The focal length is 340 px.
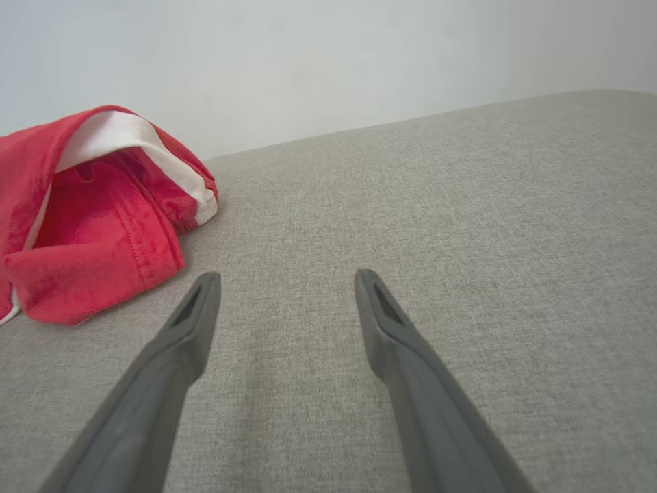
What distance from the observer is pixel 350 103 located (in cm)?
52.9

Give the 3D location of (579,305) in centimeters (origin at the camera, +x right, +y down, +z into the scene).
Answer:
(10.8, 2.6, 14.8)

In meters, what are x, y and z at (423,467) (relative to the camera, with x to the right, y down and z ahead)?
(0.018, 0.043, 0.062)

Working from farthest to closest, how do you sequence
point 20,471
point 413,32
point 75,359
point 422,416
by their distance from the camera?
1. point 413,32
2. point 75,359
3. point 20,471
4. point 422,416

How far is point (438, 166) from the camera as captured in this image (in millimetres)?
259

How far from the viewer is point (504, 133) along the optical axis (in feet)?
0.97

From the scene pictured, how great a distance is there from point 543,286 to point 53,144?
9.75 inches

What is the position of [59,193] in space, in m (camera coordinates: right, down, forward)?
(-0.159, -0.032, 0.186)

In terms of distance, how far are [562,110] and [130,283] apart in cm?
39.1

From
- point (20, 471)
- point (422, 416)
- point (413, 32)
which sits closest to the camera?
point (422, 416)

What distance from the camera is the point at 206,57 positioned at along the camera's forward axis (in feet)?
1.60

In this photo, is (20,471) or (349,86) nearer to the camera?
(20,471)

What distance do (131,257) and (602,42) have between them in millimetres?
653

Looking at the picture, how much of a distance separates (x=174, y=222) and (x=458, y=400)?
19.7cm

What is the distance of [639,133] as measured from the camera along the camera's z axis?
0.887 feet

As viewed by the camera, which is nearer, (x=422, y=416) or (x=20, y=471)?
(x=422, y=416)

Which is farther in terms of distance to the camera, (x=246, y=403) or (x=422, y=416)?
(x=246, y=403)

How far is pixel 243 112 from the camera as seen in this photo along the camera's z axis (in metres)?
0.53

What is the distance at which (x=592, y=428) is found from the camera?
0.367 ft

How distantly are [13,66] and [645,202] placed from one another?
759 millimetres

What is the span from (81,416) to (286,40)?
50.6cm

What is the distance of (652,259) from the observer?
163mm

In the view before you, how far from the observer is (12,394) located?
145mm
